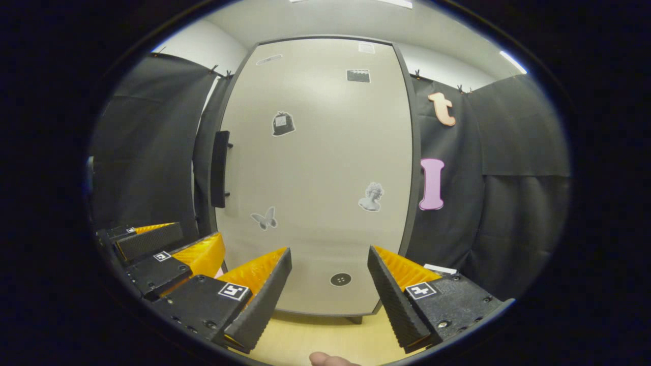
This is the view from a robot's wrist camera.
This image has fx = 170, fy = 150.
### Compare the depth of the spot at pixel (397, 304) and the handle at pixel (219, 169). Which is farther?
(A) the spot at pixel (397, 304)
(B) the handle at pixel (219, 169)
B

